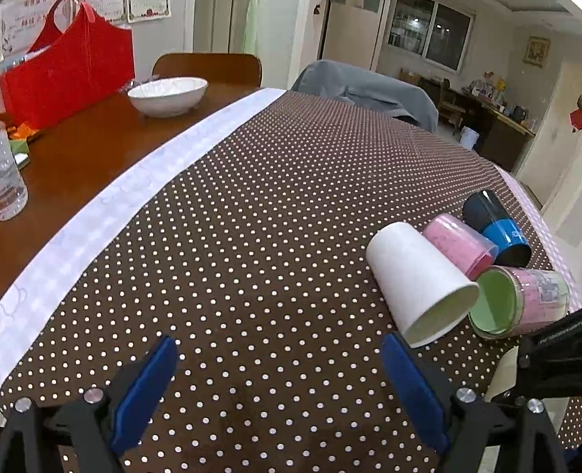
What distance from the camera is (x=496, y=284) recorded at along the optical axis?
202 millimetres

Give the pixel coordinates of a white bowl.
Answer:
(168,94)

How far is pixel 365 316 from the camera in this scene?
212 millimetres

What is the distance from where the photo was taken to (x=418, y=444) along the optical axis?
0.137 metres

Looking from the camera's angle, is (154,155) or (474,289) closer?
(474,289)

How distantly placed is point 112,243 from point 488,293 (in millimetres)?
359

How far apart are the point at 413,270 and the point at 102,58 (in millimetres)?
873

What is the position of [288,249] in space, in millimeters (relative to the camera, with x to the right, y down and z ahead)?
(-2, 12, 252)

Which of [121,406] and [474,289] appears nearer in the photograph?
[121,406]

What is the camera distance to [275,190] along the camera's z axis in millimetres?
320

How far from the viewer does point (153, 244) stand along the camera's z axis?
0.768 feet

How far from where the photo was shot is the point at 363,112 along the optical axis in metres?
0.649

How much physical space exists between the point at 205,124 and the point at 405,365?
473 millimetres

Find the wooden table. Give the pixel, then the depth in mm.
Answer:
(94, 148), 368 mm

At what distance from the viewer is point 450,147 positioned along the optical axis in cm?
60.0

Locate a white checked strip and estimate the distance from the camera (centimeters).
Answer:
(103,221), 24.5 centimeters

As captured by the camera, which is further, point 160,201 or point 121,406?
point 160,201

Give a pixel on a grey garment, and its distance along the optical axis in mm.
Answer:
(367, 89), 838 mm

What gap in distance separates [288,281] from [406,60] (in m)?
5.143

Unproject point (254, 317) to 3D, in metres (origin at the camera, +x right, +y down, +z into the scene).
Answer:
(-0.027, 0.059, 0.198)

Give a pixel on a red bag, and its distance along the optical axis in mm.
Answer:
(71,80), 464 mm

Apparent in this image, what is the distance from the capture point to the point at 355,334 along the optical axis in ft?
0.650
